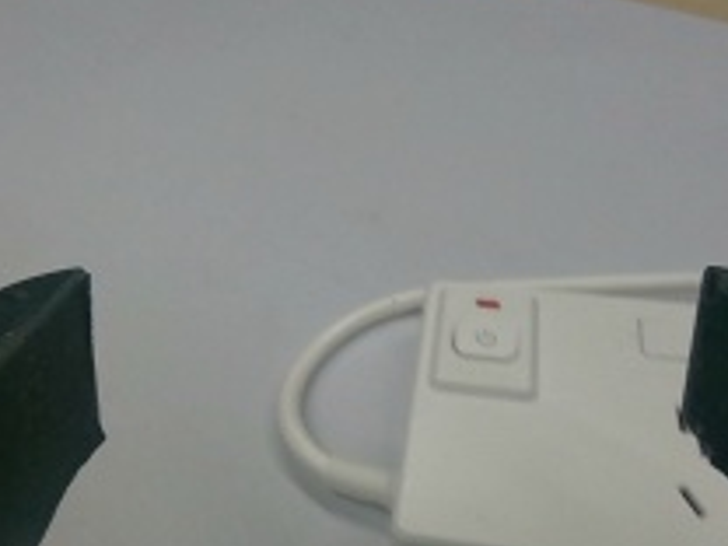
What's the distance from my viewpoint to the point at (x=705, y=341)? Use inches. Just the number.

3.7

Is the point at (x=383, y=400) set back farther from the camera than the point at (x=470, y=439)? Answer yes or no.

yes

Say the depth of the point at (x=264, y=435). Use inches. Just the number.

8.9

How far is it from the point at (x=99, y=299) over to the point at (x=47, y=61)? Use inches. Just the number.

7.5

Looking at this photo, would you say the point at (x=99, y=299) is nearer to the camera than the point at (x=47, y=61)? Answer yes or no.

yes

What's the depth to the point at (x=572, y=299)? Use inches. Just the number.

8.9

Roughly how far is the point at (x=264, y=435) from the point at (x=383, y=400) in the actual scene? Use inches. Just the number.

1.5

